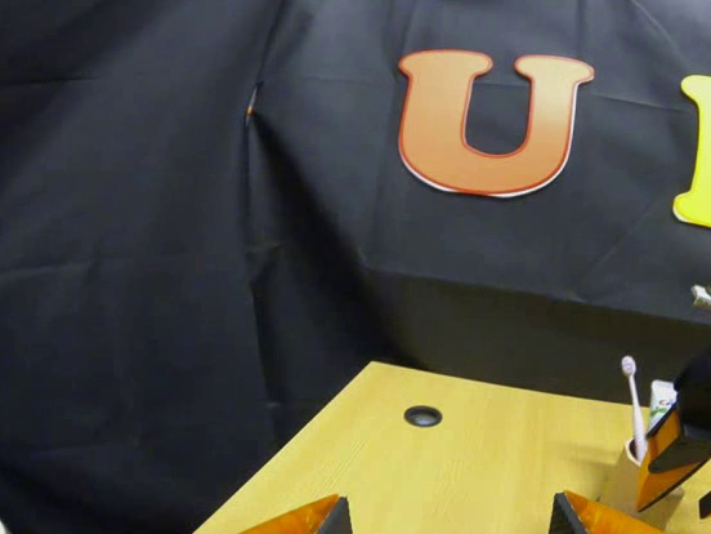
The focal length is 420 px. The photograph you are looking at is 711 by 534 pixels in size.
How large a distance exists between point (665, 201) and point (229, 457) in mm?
907

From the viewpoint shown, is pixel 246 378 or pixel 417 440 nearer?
pixel 417 440

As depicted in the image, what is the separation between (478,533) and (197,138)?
0.718 m

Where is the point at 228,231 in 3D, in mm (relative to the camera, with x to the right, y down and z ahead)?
(-214, -72, 671)

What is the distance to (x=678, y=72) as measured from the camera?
454mm

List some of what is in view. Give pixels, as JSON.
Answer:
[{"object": "cup", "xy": [626, 479]}]

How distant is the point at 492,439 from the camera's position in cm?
47.5

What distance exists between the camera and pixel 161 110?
1.853 feet

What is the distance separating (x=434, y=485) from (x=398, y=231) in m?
0.427

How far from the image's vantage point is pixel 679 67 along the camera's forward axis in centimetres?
45.1

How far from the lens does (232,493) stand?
68.5cm

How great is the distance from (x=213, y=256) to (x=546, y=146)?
55.6cm

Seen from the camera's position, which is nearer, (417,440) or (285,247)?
(417,440)

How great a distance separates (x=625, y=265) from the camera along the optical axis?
1.732ft

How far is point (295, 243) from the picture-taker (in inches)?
27.62

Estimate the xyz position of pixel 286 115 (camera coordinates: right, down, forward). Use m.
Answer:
(-0.129, -0.291, 0.657)

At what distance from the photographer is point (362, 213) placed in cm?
65.7
